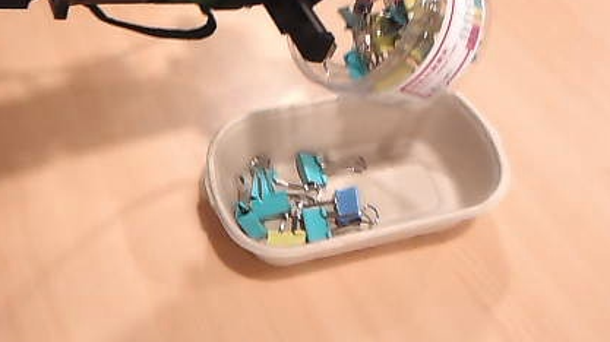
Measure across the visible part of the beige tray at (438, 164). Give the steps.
Real size ≈ 19.3 cm
Edges: (209, 201), (498, 140)
Apparent size = √((498 - 209)² + (201 - 140)²) = 295 px
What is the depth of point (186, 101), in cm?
53.8
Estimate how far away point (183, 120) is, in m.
0.526
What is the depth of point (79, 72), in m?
0.565
